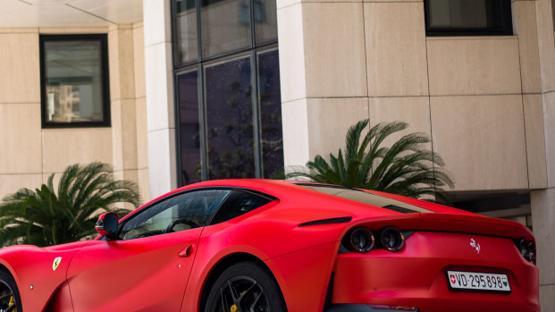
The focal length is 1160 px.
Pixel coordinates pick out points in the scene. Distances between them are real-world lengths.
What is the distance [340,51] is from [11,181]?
778 centimetres

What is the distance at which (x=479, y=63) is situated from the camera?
15236 millimetres

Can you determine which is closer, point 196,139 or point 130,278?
point 130,278

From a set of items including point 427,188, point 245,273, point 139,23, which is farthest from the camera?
point 139,23

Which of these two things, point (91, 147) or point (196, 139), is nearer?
point (196, 139)

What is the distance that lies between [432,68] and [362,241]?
8.43 metres

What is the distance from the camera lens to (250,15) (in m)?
15.9

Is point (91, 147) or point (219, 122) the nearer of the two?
point (219, 122)

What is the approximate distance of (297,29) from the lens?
1485 cm

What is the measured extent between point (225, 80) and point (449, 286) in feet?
31.2

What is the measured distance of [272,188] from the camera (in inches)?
306

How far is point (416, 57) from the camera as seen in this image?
15080 mm

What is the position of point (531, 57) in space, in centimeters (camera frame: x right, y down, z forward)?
(330, -128, 1535)

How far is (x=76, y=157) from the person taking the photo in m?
20.4

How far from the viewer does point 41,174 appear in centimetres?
2027

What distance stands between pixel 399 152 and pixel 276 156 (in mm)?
2581

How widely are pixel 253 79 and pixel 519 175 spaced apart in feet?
12.2

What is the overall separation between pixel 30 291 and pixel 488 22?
8.56m

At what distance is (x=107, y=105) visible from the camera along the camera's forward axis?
2068 cm

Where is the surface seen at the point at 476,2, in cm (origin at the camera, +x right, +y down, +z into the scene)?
(262, -203, 1551)

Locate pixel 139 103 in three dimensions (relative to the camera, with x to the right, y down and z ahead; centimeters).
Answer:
(-244, -94, 2042)

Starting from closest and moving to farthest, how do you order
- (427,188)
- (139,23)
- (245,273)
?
(245,273) < (427,188) < (139,23)

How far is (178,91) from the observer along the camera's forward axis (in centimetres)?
1688
